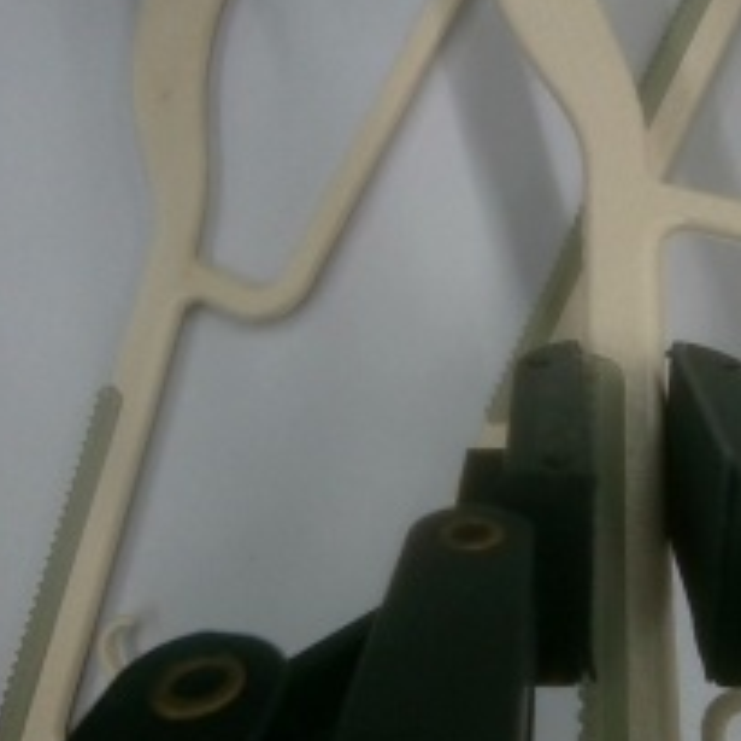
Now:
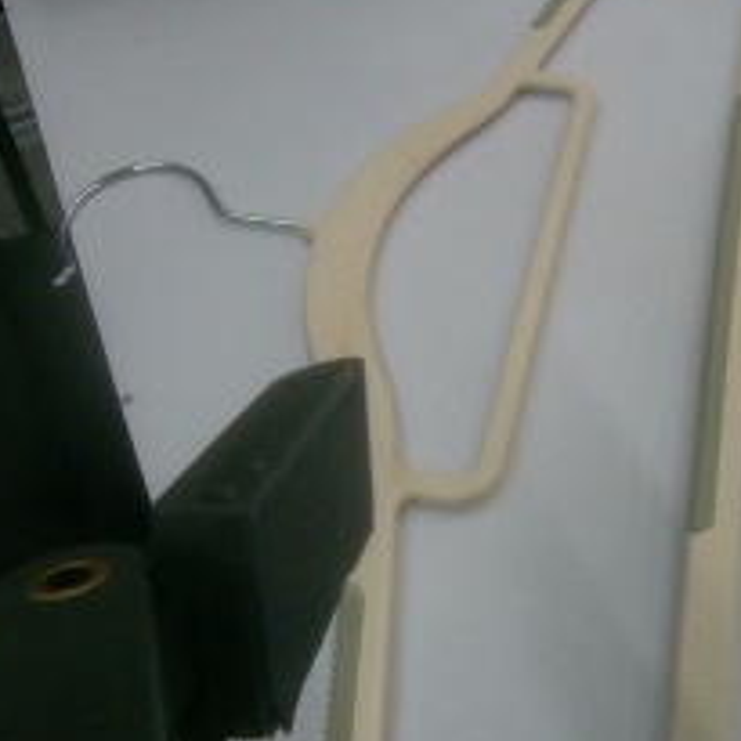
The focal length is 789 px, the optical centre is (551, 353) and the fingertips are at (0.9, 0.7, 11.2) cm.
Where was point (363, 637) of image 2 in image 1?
[112, 445]
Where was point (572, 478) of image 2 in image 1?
[387, 317]
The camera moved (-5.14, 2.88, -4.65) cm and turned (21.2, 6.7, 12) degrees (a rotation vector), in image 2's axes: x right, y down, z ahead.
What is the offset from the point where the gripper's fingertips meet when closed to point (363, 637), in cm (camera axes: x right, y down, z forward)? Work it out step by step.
Same point in image 1: (112, 445)
Lens distortion: small
With the camera's turn undone = (112, 445) rotated by (-21.2, -6.7, -12) degrees = (-29, 921)
Shift in x = -29 − 363 = -392 px
Pixels from centre = -29 − 551 = -580 px
Depth = (focal length × move right − pixels from centre × move ahead) / shift = (789 × (-5.14) − (-580) × (-4.65)) / (-392) = (-4055.46 − 2697) / (-392) = -6752.46 / (-392) = 17.2 cm
Right of the camera = (x − centre x) × depth / focal length = (363 − 551) × 17.2 / 789 = -4.1 cm
Down from the camera = (y − centre y) × depth / focal length = (637 − 353) × 17.2 / 789 = 6.2 cm
From the fingertips = (right, down, depth) − fingertips = (-4.1, 6.2, 17.2) − (0.9, 0.7, 11.2) = (-5.0, 5.5, 6.0) cm
If I closed now, would that point be between the fingertips? no
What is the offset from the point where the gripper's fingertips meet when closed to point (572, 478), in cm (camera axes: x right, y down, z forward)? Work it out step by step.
Same point in image 1: (387, 317)
Lens distortion: small
With the camera's turn undone = (387, 317) rotated by (-21.2, -6.7, -12) degrees = (302, 671)
Shift in x = 302 − 572 = -270 px
Pixels from centre = 302 − 551 = -249 px
Depth = (focal length × move right − pixels from centre × move ahead) / shift = (789 × (-5.14) − (-249) × (-4.65)) / (-270) = (-4055.46 − 1157.85) / (-270) = -5213.31 / (-270) = 19.3 cm
Right of the camera = (x − centre x) × depth / focal length = (572 − 551) × 19.3 / 789 = 0.5 cm
Down from the camera = (y − centre y) × depth / focal length = (478 − 353) × 19.3 / 789 = 3.1 cm
From the fingertips = (right, down, depth) − fingertips = (0.5, 3.1, 19.3) − (0.9, 0.7, 11.2) = (-0.4, 2.4, 8.1) cm
If I closed now, would that point be between the fingertips? no
